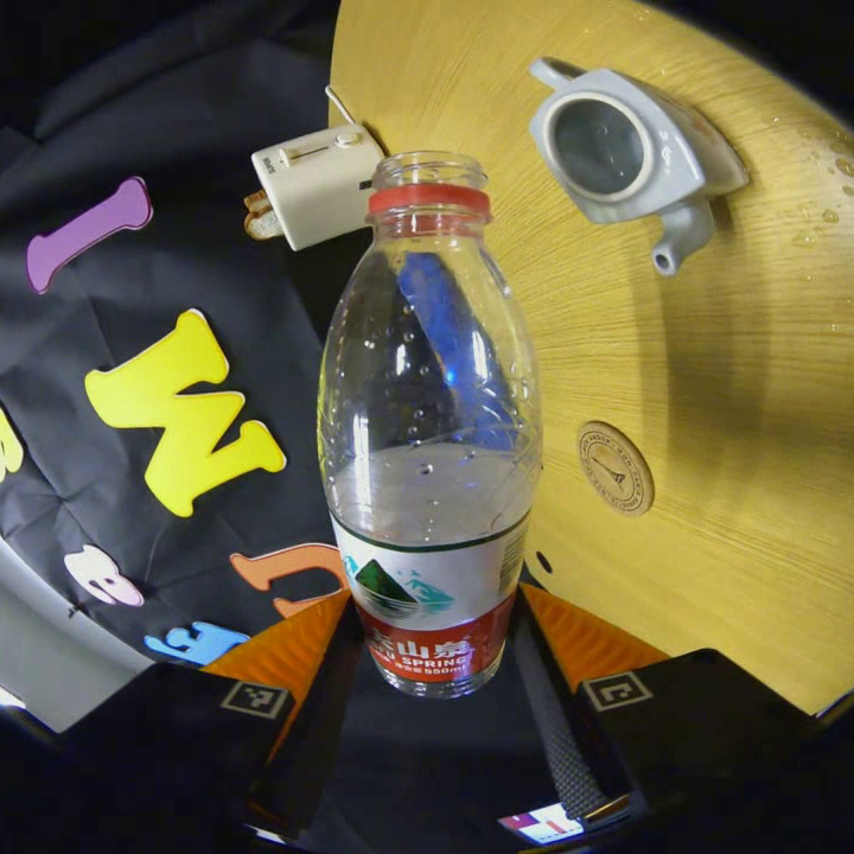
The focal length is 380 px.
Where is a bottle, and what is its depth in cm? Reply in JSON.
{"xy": [431, 415], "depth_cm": 8.4}
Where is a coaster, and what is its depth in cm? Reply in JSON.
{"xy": [616, 467], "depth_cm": 30.7}
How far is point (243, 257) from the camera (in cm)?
51.7
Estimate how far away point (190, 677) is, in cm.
6.1
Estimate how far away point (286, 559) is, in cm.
69.1
